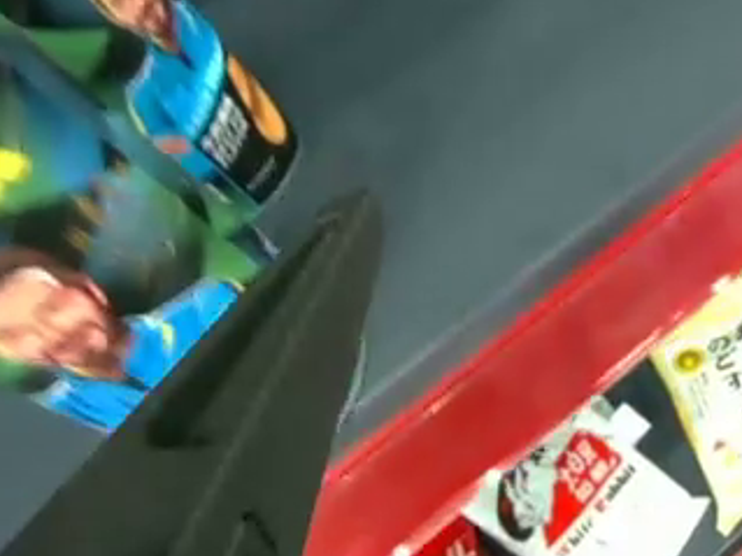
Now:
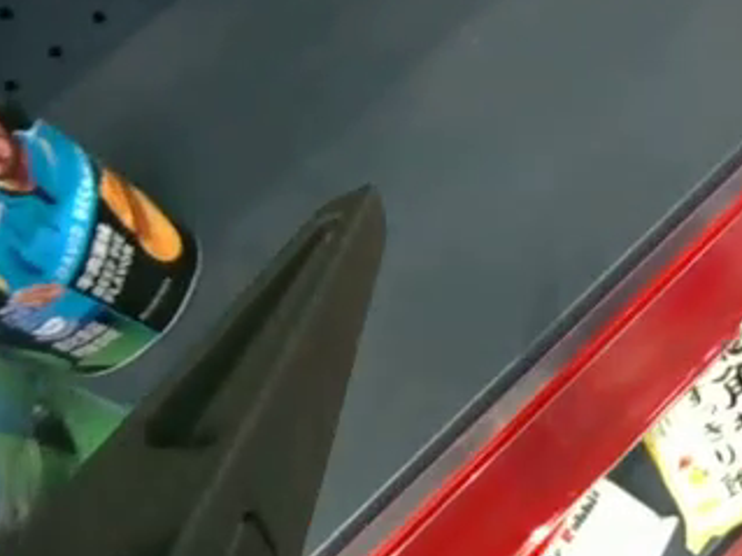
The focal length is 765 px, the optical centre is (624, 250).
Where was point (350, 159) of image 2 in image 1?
[440, 70]
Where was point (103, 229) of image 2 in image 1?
[226, 99]
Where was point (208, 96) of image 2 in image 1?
[315, 23]
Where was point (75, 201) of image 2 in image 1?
[207, 70]
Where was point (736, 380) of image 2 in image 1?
out of view
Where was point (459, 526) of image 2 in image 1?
[518, 370]
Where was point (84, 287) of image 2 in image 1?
[206, 148]
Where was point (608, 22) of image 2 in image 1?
out of view
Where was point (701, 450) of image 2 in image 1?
[737, 433]
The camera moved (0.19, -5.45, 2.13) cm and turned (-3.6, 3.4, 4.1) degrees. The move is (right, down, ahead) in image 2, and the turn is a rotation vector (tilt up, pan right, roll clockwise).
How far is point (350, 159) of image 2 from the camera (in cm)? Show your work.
Match in image 1: (440, 70)
Lens distortion: small
With the camera's turn undone = (440, 70) rotated by (3.6, -3.4, -4.1) degrees = (373, 31)
Parallax in y = 31 - 159 = -128 px
Pixels from centre = 31 - 250 = -219 px
Depth = (focal length * move down - pixels from centre * move ahead) / parallax = (765 * (-5.45) - (-219) * 2.13) / (-128) = (-4169.25 - (-466.47)) / (-128) = -3702.78 / (-128) = 28.9 cm
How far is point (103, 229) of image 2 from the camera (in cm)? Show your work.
Match in image 1: (226, 99)
Lens distortion: small
With the camera's turn undone = (226, 99) rotated by (3.6, -3.4, -4.1) degrees = (148, 74)
Parallax in y = 74 - 229 = -155 px
Pixels from centre = 74 - 250 = -176 px
Depth = (focal length * move down - pixels from centre * move ahead) / parallax = (765 * (-5.45) - (-176) * 2.13) / (-155) = (-4169.25 - (-374.88)) / (-155) = -3794.37 / (-155) = 24.5 cm
